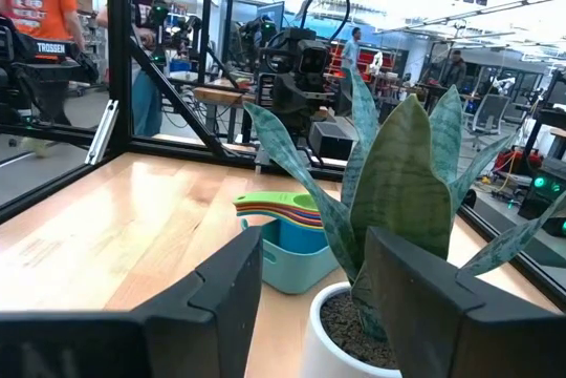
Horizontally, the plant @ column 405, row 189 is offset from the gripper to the right.
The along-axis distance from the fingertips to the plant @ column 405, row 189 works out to 3.7 cm.
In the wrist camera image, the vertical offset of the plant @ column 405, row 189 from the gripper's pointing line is 0.5 cm up.
